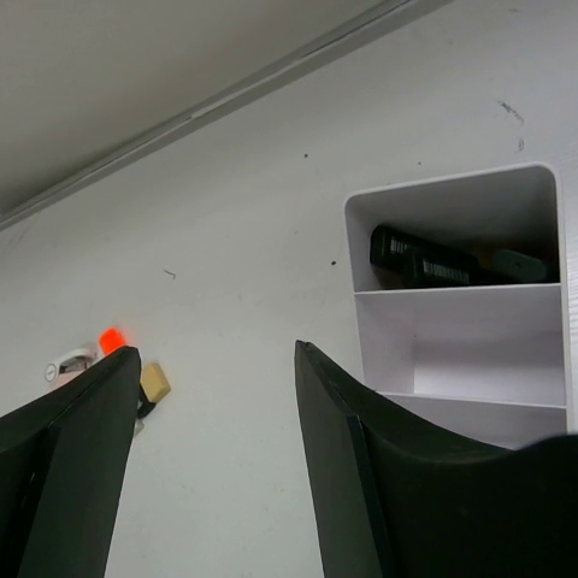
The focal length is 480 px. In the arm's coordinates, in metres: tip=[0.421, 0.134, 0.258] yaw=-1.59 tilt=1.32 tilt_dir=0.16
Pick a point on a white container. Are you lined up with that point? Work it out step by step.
White container: pixel (470, 358)
Spot straight below the gripper: (424, 422)
Error right in the image ≈ 0.037 m
Error up in the image ≈ 0.038 m
Image right, in the arm's axes = (cos(yaw), sin(yaw)) = (cos(-1.59), sin(-1.59)) = (-0.019, -1.000)
Image up, in the arm's axes = (-sin(yaw), cos(yaw)) = (1.000, -0.019)
Move = error right × image right + error up × image up = 0.037 × (-0.019, -1.000) + 0.038 × (1.000, -0.019) = (0.037, -0.038) m
Target = tip + move = (0.421, 0.134) + (0.037, -0.038) = (0.458, 0.096) m
Length of the move = √(0.037² + (-0.038)²) = 0.053 m
Lined up (within 0.02 m)? 0.053 ≥ 0.02, so no
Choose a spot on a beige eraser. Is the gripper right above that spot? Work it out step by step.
Beige eraser: pixel (154, 384)
Spot straight below the gripper: (424, 422)
Error right in the image ≈ -0.240 m
Error up in the image ≈ 0.054 m
Image right, in the arm's axes = (cos(yaw), sin(yaw)) = (cos(-1.59), sin(-1.59)) = (-0.019, -1.000)
Image up, in the arm's axes = (-sin(yaw), cos(yaw)) = (1.000, -0.019)
Move = error right × image right + error up × image up = -0.240 × (-0.019, -1.000) + 0.054 × (1.000, -0.019) = (0.059, 0.239) m
Target = tip + move = (0.421, 0.134) + (0.059, 0.239) = (0.480, 0.373) m
Length of the move = √(0.059² + 0.239²) = 0.246 m
Lined up (within 0.02 m)? 0.246 ≥ 0.02, so no
